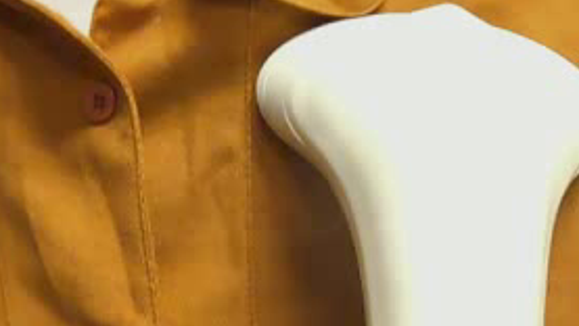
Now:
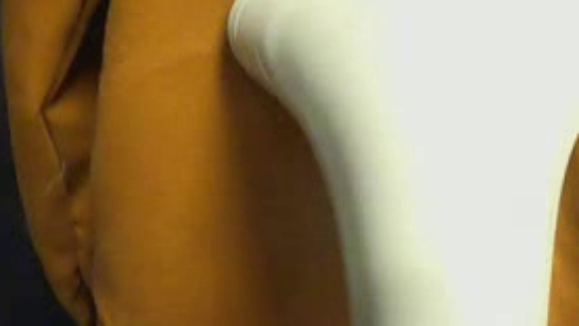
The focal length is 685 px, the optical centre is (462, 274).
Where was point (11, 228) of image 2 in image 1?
out of view
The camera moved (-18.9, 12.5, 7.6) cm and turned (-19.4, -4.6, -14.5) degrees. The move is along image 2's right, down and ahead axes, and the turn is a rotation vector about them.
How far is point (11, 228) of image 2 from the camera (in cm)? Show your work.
Match in image 1: out of view, so can't triangulate
Depth ≈ 67.2 cm
